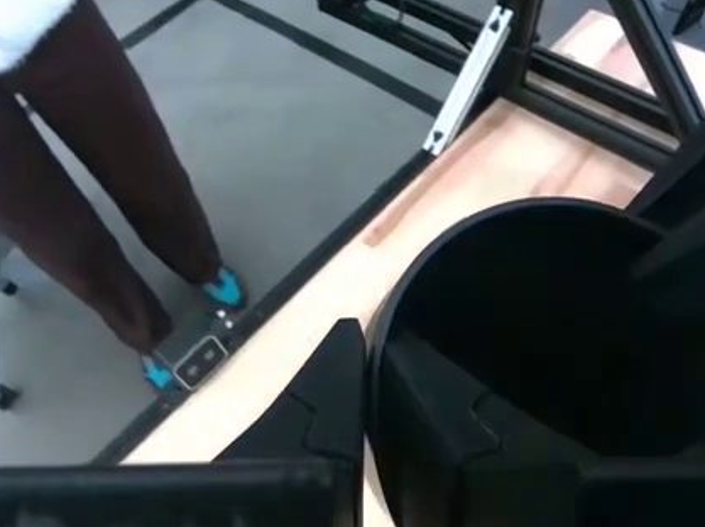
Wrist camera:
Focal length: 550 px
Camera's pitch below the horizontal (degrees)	59
